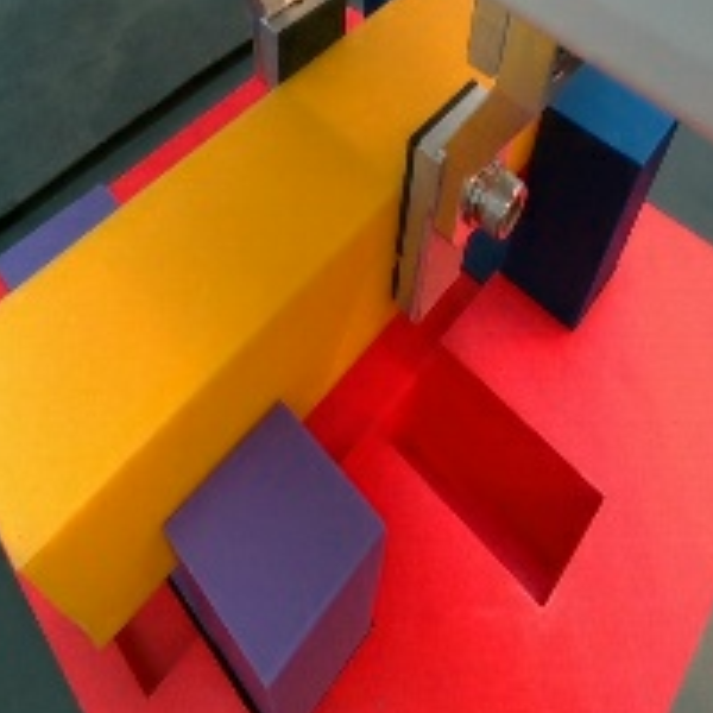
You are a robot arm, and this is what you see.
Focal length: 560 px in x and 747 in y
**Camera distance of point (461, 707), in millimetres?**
roughly 142 mm

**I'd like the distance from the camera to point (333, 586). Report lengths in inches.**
roughly 3.9 in

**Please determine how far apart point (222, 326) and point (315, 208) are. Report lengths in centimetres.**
roughly 2.7 cm

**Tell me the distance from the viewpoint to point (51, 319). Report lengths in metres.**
roughly 0.095 m

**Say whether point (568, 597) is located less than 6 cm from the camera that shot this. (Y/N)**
N

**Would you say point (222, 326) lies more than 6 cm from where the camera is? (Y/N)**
Y

